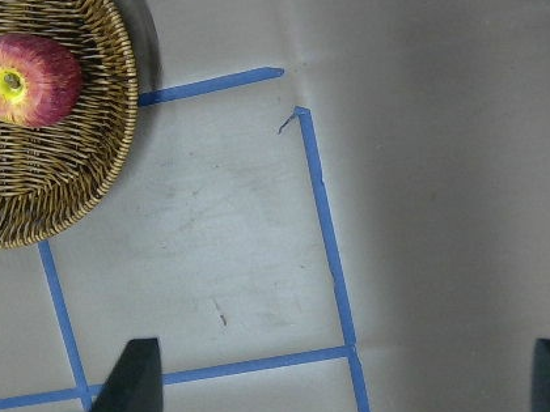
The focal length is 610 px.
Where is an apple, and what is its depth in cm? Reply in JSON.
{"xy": [25, 77], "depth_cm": 42.3}
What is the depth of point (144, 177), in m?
0.500
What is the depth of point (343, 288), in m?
0.502
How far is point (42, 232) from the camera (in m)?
0.474
